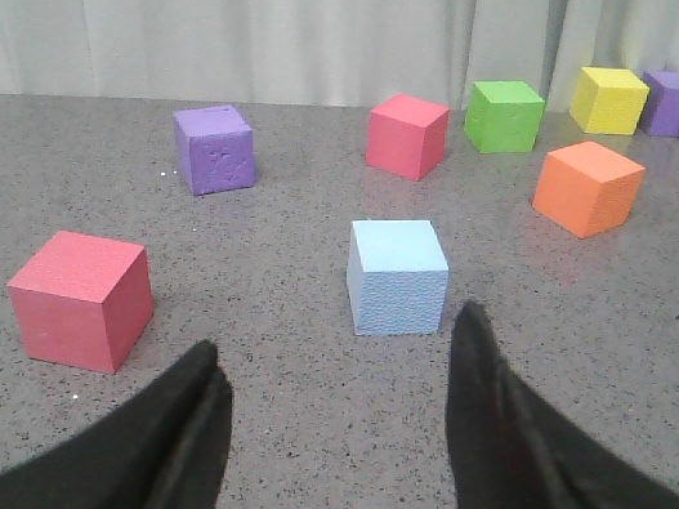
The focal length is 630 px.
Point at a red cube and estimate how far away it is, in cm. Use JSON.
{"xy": [83, 299], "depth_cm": 36.7}
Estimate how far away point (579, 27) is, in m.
0.736
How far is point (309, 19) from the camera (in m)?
0.709
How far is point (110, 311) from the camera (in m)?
0.378
